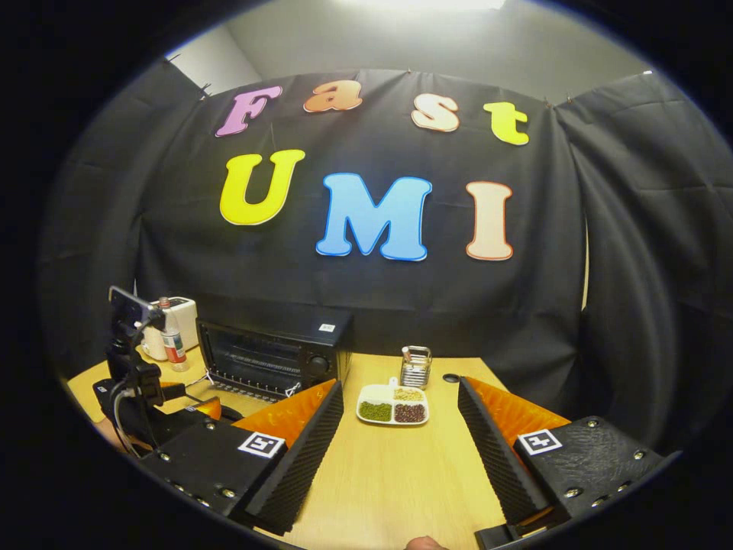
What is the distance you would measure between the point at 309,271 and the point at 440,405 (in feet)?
1.868

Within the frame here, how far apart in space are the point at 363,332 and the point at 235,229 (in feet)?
1.995

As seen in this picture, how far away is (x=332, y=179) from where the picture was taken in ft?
2.430

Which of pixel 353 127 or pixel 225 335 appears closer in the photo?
pixel 225 335

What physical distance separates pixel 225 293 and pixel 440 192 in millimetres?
849

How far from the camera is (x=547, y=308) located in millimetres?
674

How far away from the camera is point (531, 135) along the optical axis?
0.698 metres

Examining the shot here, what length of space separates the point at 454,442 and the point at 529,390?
1.825 feet

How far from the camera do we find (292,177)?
2.490 ft

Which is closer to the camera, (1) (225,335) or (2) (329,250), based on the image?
(1) (225,335)

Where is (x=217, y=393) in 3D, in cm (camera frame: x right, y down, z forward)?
(-35.4, 29.7, 42.3)

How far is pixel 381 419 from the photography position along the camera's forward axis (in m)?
0.417

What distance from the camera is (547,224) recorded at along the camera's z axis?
26.92 inches

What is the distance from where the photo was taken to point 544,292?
0.681 m

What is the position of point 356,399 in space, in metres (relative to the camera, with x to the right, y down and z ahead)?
(-0.033, 0.329, 0.505)

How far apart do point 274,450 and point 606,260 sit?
1002mm

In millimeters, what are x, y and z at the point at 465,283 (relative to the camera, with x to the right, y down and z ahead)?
(305, 28, 714)

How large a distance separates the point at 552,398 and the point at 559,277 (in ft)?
1.792

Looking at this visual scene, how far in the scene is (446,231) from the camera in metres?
0.719

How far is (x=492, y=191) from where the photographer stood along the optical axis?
0.705 meters
